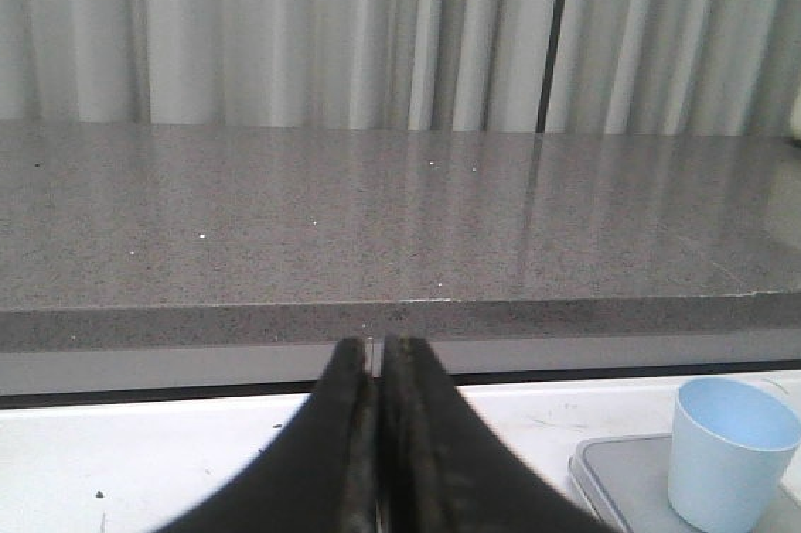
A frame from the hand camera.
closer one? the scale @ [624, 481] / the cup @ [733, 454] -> the cup
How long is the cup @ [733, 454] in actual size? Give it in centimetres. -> 10.2 centimetres
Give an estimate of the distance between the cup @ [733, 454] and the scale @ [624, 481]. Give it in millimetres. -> 98 millimetres
